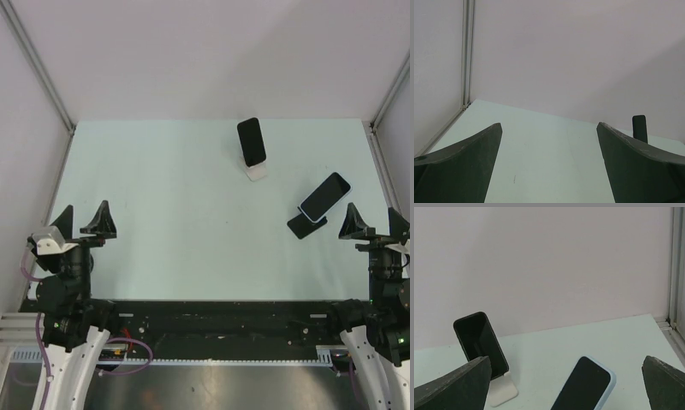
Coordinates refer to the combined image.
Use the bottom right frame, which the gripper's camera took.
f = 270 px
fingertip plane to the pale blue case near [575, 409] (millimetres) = 68
